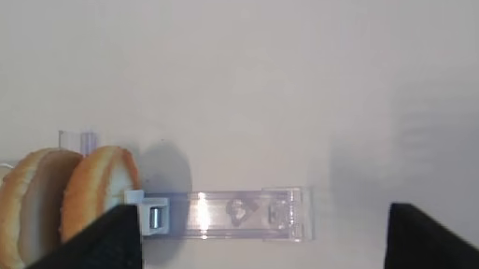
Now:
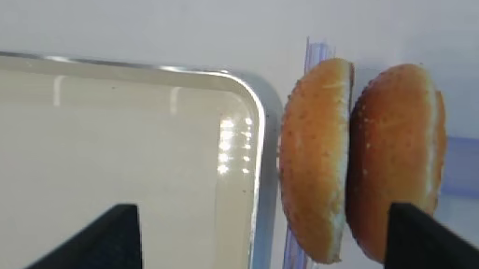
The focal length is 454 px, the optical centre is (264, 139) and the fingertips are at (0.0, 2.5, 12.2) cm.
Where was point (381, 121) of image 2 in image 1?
[66, 191]
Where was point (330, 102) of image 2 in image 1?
[14, 183]
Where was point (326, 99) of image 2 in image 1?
[12, 181]
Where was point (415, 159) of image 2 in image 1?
[79, 215]
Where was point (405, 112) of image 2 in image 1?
[78, 183]
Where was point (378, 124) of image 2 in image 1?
[65, 193]
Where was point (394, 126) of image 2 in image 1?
[71, 194]
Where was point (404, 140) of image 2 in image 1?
[72, 203]
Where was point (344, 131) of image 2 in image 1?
[18, 202]
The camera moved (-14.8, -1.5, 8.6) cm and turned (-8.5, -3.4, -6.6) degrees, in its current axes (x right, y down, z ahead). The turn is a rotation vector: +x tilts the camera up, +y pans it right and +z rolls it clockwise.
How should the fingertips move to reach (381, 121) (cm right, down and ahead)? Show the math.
Match in image 1: (66, 191)
Lens distortion: small
Without the rotation = (66, 191) rotated by (8.5, 3.4, 6.6) degrees = (97, 102)
Shift in x = 97 - 381 = -284 px
Pixels from centre = 97 - 264 = -167 px
Depth = (focal length * move right - pixels from centre * move ahead) / shift = (454 * (-14.8) - (-167) * 8.6) / (-284) = (-6719.2 - (-1436.2)) / (-284) = -5283 / (-284) = 18.6 cm
Right of the camera = (x - centre x) * depth / focal length = (381 - 264) * 18.6 / 454 = 4.8 cm
Down from the camera = (y - centre y) * depth / focal length = (121 - 139) * 18.6 / 454 = -0.7 cm
From the fingertips = (right, down, depth) - fingertips = (4.8, -0.7, 18.6) - (0.0, 2.5, 12.2) = (4.8, -3.2, 6.4) cm
Between the fingers? no
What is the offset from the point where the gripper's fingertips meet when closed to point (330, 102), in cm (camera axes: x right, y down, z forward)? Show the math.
Match in image 1: (14, 183)
Lens distortion: small
Without the rotation = (14, 183) rotated by (8.5, 3.4, 6.6) degrees = (48, 89)
Shift in x = 48 - 330 = -282 px
Pixels from centre = 48 - 264 = -216 px
Depth = (focal length * move right - pixels from centre * move ahead) / shift = (454 * (-14.8) - (-216) * 8.6) / (-282) = (-6719.2 - (-1857.6)) / (-282) = -4861.6 / (-282) = 17.2 cm
Right of the camera = (x - centre x) * depth / focal length = (330 - 264) * 17.2 / 454 = 2.5 cm
Down from the camera = (y - centre y) * depth / focal length = (102 - 139) * 17.2 / 454 = -1.4 cm
From the fingertips = (right, down, depth) - fingertips = (2.5, -1.4, 17.2) - (0.0, 2.5, 12.2) = (2.5, -3.9, 5.0) cm
Between the fingers? no
